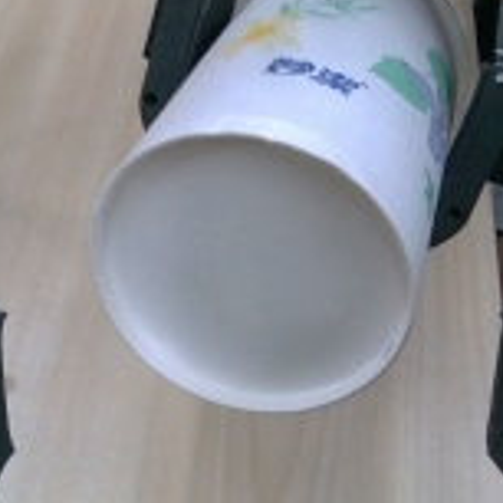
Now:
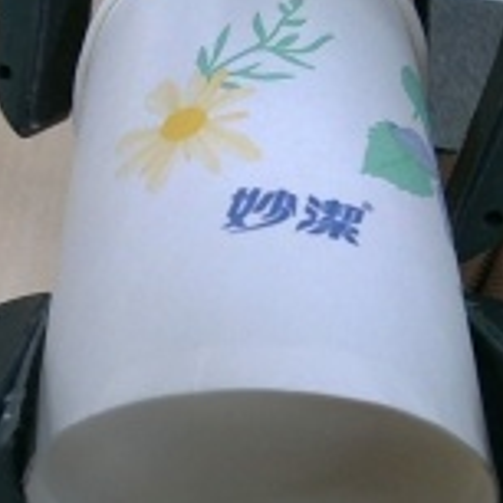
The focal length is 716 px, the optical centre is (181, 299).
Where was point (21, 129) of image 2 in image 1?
moved
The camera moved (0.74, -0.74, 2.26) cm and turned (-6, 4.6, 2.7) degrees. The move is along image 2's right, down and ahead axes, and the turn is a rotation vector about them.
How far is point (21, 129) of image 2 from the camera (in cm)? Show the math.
In image 1: it moved, so can't triangulate
Estimated depth ~ 13.3 cm
